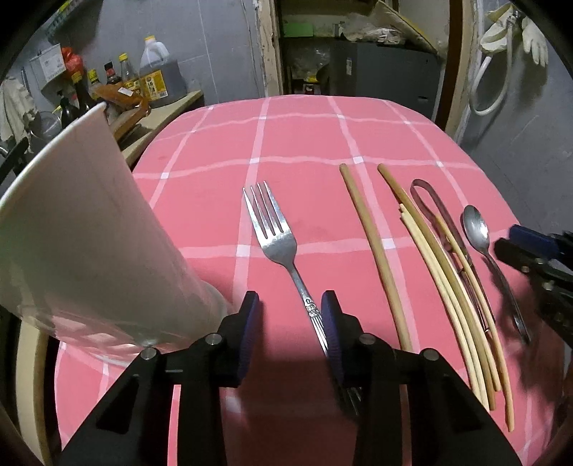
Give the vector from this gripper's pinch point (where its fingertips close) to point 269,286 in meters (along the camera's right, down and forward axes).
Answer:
(-0.012, -0.006, 0.009)

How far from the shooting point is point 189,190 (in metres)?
0.195

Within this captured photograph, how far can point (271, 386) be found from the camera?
103 millimetres

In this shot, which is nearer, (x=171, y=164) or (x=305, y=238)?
(x=305, y=238)

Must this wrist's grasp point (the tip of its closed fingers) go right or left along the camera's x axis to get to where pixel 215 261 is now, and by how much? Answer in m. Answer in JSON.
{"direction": "left", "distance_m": 0.052}

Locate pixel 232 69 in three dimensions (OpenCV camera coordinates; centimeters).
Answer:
(-17.0, -52.8, 50.5)

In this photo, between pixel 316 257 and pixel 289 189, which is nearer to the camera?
pixel 316 257

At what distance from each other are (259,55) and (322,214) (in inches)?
24.65

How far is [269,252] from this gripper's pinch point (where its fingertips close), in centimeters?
3.7

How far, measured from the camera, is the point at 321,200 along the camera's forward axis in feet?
0.584

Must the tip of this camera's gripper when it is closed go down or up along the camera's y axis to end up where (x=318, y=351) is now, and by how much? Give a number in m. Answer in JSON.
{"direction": "down", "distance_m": 0.028}

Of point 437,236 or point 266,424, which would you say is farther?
point 437,236

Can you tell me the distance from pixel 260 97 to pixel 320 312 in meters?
0.697

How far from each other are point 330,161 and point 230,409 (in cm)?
22.1

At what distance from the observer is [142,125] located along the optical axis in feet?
1.321

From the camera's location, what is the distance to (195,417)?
42 mm

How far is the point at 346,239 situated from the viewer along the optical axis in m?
0.155

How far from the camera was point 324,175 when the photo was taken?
7.69 inches

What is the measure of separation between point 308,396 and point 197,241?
135 mm

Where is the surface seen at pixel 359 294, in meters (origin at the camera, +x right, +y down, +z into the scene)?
(0.046, 0.033, 0.131)

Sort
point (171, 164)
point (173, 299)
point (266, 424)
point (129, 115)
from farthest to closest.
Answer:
point (129, 115)
point (171, 164)
point (266, 424)
point (173, 299)

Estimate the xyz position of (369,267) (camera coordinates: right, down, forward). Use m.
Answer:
(0.055, 0.018, 0.141)

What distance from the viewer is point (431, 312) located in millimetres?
117

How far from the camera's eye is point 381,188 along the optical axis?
0.605 feet

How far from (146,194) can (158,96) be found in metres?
0.519

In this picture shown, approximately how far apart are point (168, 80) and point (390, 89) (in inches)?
38.05

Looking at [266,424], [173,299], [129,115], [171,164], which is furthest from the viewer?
[129,115]
